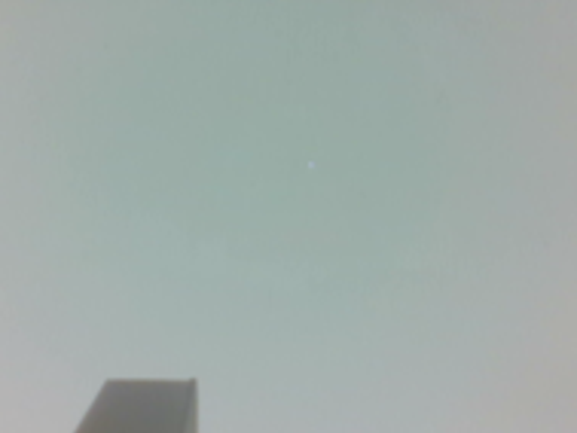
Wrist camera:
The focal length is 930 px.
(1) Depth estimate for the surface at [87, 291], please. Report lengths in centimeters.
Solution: 30.5 centimeters
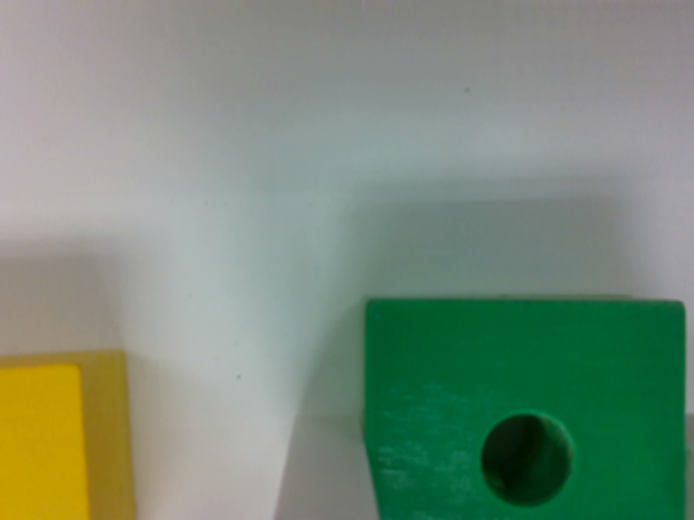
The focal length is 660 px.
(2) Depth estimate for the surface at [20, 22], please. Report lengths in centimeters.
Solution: 15.2 centimeters
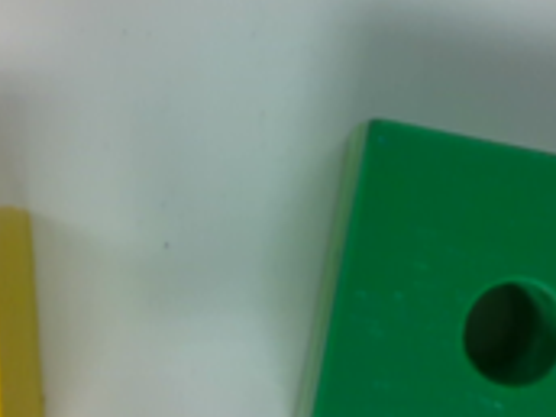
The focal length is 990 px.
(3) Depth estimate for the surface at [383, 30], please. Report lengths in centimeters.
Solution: 18.7 centimeters
